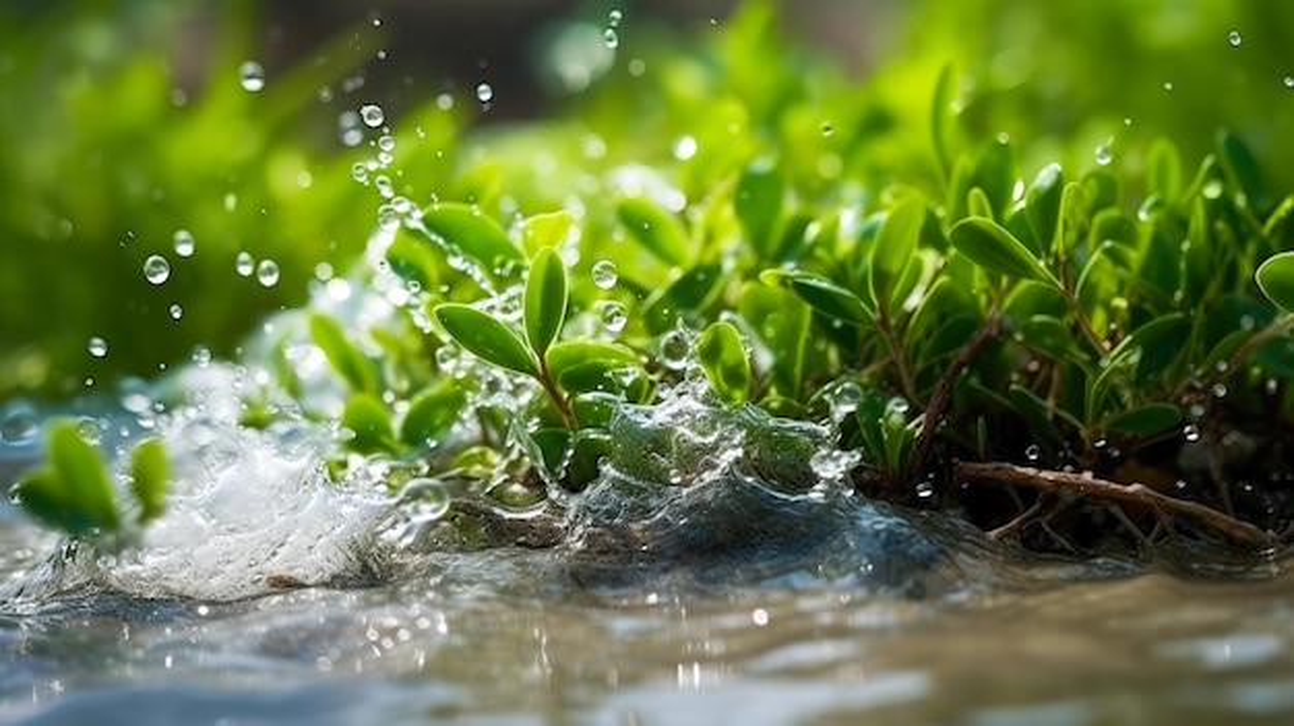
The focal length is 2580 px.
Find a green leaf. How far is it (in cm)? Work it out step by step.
Pixel: (896, 247)
Opposite edges: (875, 305), (914, 195)
Apparent size = sqrt((914 - 875)^2 + (305 - 195)^2) = 117 px
Real size: about 2.2 cm
Distance from the camera = focal length * real size / apparent size = 2580 * 2.2 / 117 = 48.5 cm
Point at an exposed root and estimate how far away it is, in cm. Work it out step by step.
Pixel: (1115, 499)
Opposite edges: (953, 470), (1276, 536)
Apparent size = sqrt((1276 - 953)^2 + (536 - 470)^2) = 330 px
Real size: about 6.1 cm
Distance from the camera = focal length * real size / apparent size = 2580 * 6.1 / 330 = 47.7 cm
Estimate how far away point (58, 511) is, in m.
0.46
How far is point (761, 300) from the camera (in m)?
0.52
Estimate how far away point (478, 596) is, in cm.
45.6
